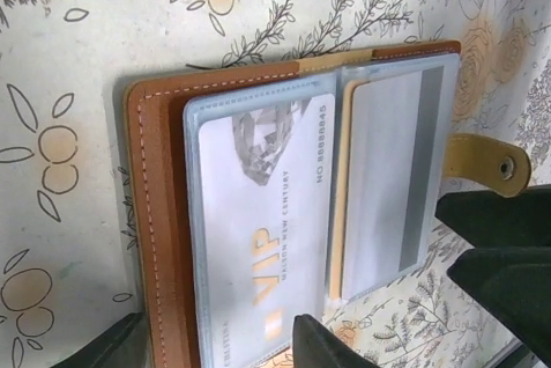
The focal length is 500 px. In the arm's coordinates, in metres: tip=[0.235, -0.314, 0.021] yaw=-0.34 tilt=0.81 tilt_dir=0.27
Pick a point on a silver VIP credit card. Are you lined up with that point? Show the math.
Silver VIP credit card: pixel (259, 149)
Where the gripper would land if it went straight down: (207, 313)
Error right in the picture ≈ 0.019 m
Error up in the picture ≈ 0.048 m
Picture right, in the arm's axes = (cos(yaw), sin(yaw)) = (cos(-0.34), sin(-0.34)) = (0.943, -0.333)
Picture up, in the arm's axes = (-sin(yaw), cos(yaw)) = (0.333, 0.943)
Move = error right × picture right + error up × picture up = 0.019 × (0.943, -0.333) + 0.048 × (0.333, 0.943) = (0.034, 0.039) m
Goal = tip + move = (0.235, -0.314) + (0.034, 0.039) = (0.269, -0.275) m
Length of the move = √(0.034² + 0.039²) = 0.052 m
Lined up (within 0.02 m)? 0.052 ≥ 0.02, so no
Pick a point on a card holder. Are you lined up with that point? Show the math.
Card holder: pixel (157, 96)
Where the gripper would land if it went straight down: (207, 313)
Error right in the picture ≈ -0.010 m
Error up in the picture ≈ 0.064 m
Picture right, in the arm's axes = (cos(yaw), sin(yaw)) = (cos(-0.34), sin(-0.34)) = (0.943, -0.333)
Picture up, in the arm's axes = (-sin(yaw), cos(yaw)) = (0.333, 0.943)
Move = error right × picture right + error up × picture up = -0.010 × (0.943, -0.333) + 0.064 × (0.333, 0.943) = (0.012, 0.064) m
Goal = tip + move = (0.235, -0.314) + (0.012, 0.064) = (0.247, -0.250) m
Length of the move = √(0.012² + 0.064²) = 0.065 m
Lined up (within 0.02 m)? 0.065 ≥ 0.02, so no
